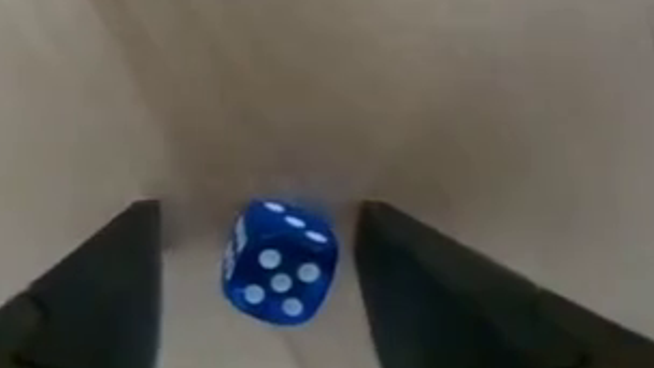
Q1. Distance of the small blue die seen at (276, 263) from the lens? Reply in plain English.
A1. 100 millimeters from the camera.

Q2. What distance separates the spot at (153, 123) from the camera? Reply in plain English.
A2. It's 101 millimeters away.

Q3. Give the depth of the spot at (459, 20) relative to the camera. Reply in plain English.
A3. 101 millimeters.

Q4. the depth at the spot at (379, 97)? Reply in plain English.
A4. About 103 millimeters.

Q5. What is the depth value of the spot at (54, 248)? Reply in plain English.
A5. Roughly 105 millimeters.

